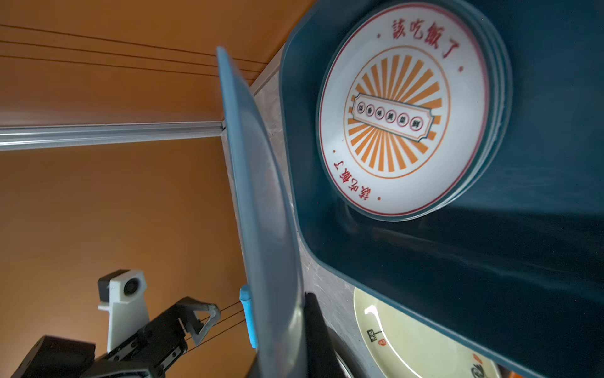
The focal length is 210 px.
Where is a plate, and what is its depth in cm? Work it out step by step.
Pixel: (414, 106)
Edges: (317, 113), (508, 109)
Size in the image = √((508 - 317)² + (113 - 109)²) = 191 px
Actual size ≈ 17.1 cm
Distance = focal length · actual size / size in the image = 210 · 17.1 / 191 = 18.8 cm
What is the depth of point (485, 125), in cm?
13.6
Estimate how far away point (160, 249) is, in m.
0.683
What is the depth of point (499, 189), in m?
0.158
